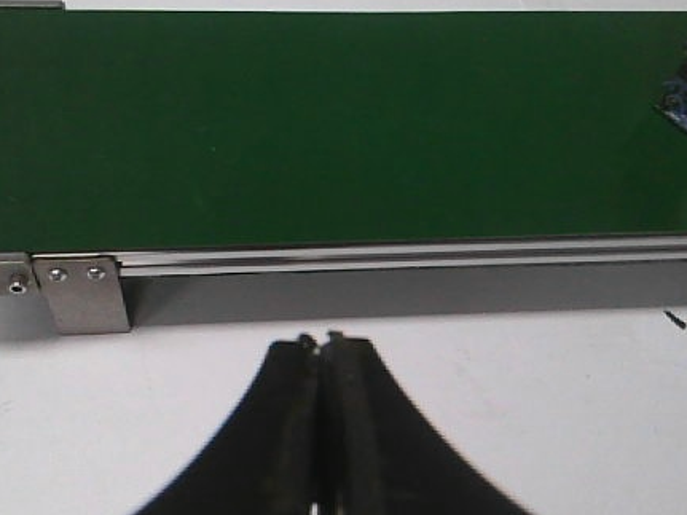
Question: Length of the straight line joining pixel (112, 428) and pixel (647, 270) in millimeters?
Answer: About 292 mm, straight-line.

Question: Looking at this photo, is pixel (394, 0) or pixel (582, 410) farther from where the picture was taken?
Answer: Farther: pixel (394, 0)

Question: For this image, determine the depth of pixel (647, 270). (Unit: millimeters)
Answer: I'd estimate 438 mm.

Question: Tell me the distance from the viewpoint to pixel (112, 428). (Unit: millimeters)
Answer: Maybe 359 mm.

Question: distance from camera to pixel (61, 474) in millimeters?
Answer: 346 mm or so.

Question: Can you tell how far pixel (549, 195) is from the camera in millimeters?
Answer: Roughly 368 mm from the viewpoint.

Question: Tell me the distance from the viewpoint to pixel (367, 59). (Unit: millimeters)
Answer: Estimated at 401 mm.

Question: Calculate the distance from pixel (367, 59) to pixel (394, 0). (Unit: millimeters)
Answer: Looks like 153 mm.

